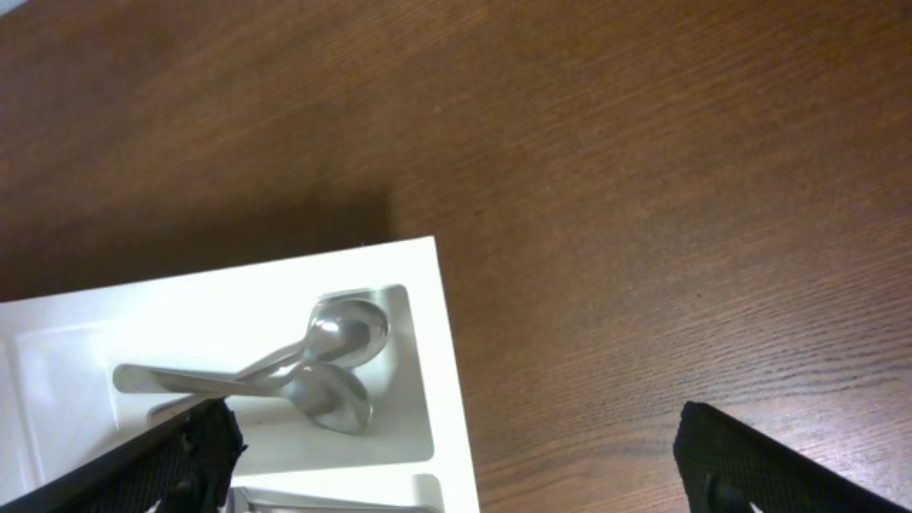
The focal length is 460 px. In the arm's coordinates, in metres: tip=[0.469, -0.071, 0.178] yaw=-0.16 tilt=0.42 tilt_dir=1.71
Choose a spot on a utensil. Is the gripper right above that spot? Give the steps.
Utensil: pixel (324, 391)
Spot straight below the gripper: (493, 305)
Error right in the picture ≈ -0.100 m
Error up in the picture ≈ -0.052 m
Picture right, in the arm's axes = (cos(yaw), sin(yaw)) = (cos(-0.16), sin(-0.16)) = (0.987, -0.159)
Picture up, in the arm's axes = (-sin(yaw), cos(yaw)) = (0.159, 0.987)
Move = error right × picture right + error up × picture up = -0.100 × (0.987, -0.159) + (-0.052) × (0.159, 0.987) = (-0.107, -0.035) m
Goal = tip + move = (0.469, -0.071) + (-0.107, -0.035) = (0.362, -0.106) m
Distance to move = √((-0.107)² + (-0.035)²) = 0.113 m
Lined up (within 0.02 m)? 0.113 ≥ 0.02, so no
